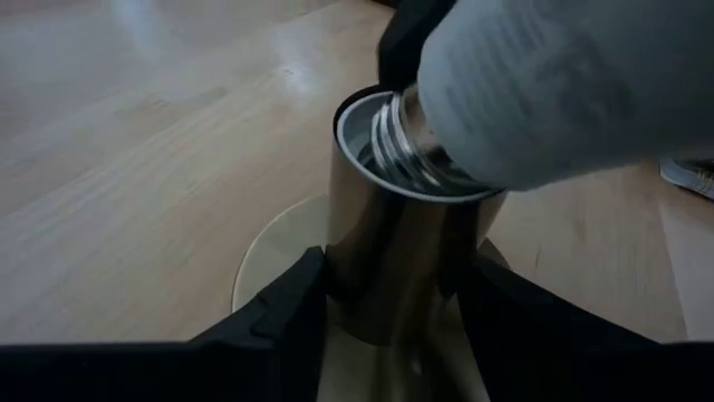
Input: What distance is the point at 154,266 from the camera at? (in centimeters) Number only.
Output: 14
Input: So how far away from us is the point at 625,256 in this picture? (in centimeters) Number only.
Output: 18
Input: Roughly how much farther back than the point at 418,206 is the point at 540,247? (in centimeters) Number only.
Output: 11
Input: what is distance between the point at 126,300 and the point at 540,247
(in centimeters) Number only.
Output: 18
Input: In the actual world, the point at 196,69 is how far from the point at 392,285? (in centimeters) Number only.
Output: 22
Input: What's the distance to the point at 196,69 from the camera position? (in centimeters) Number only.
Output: 24
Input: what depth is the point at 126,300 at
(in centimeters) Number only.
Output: 13
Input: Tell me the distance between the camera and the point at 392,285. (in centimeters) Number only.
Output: 9
